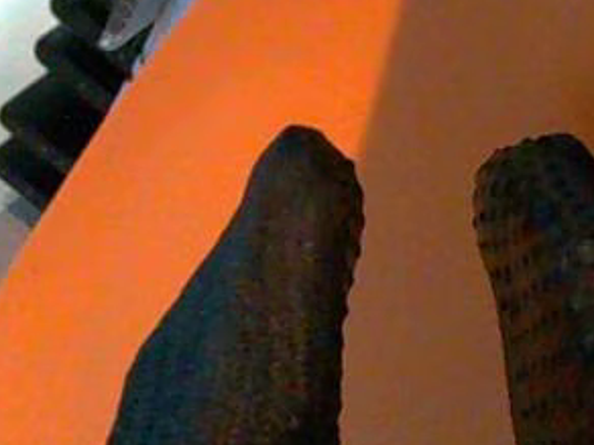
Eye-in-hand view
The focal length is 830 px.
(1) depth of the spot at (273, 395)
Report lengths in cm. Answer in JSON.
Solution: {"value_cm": 6.4}
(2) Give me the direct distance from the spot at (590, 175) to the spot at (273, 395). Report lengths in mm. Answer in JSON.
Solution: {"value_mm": 42}
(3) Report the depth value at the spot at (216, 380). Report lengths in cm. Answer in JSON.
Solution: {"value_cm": 6.4}
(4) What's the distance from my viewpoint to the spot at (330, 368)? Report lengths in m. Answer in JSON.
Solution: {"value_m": 0.068}
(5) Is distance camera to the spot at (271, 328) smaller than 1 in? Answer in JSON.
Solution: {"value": false}
